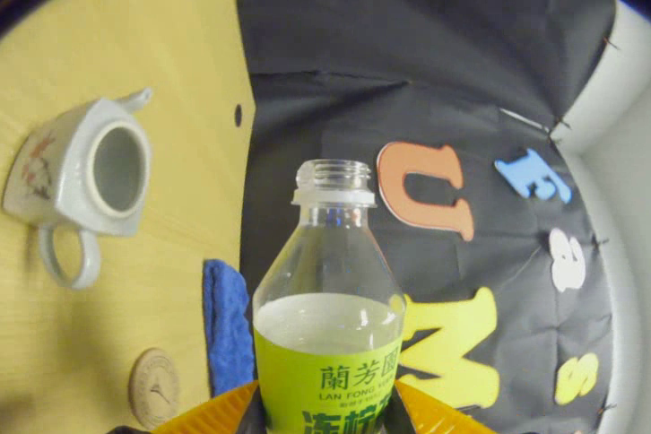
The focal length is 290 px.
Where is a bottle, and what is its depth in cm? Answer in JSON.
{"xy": [327, 294], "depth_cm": 9.7}
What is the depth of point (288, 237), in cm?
66.1
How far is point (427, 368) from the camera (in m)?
0.61
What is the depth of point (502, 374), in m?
0.64
